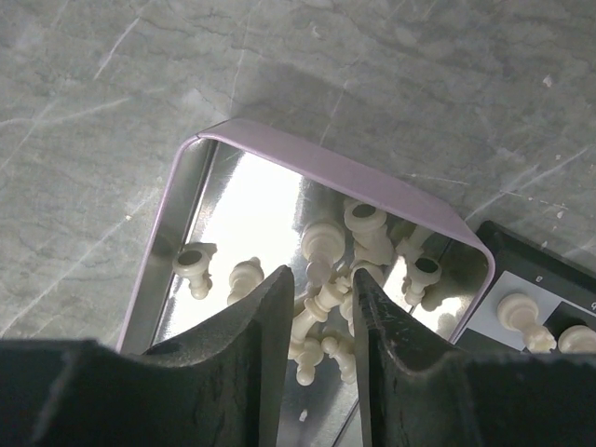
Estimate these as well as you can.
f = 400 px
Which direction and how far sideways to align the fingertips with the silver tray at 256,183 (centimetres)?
left: 3.1 cm
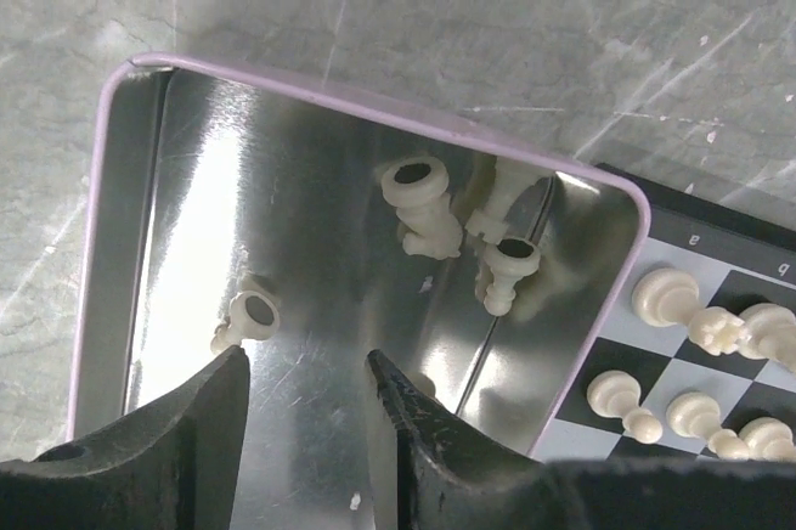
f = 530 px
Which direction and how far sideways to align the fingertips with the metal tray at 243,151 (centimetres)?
left: 1.8 cm
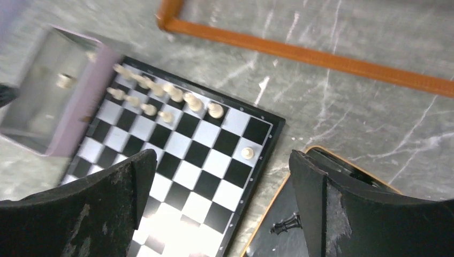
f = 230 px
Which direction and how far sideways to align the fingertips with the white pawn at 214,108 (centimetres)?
left: 1.7 cm
